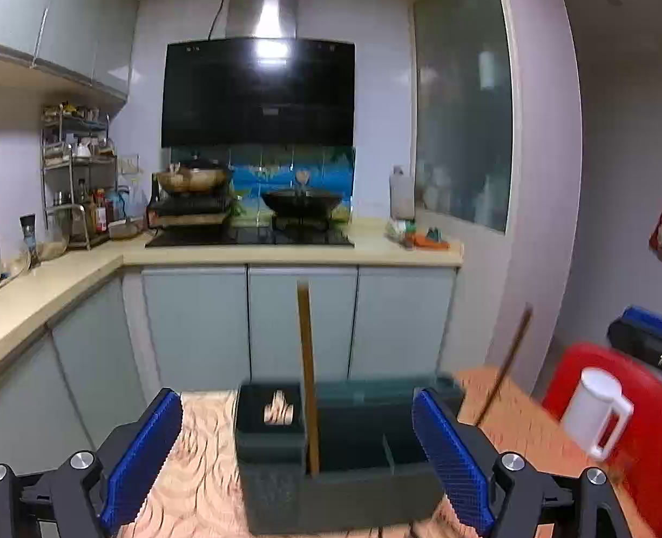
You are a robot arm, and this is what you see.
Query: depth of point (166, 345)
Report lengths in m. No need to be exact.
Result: 1.07
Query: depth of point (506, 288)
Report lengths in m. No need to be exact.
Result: 0.91
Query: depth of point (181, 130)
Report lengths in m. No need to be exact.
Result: 1.26
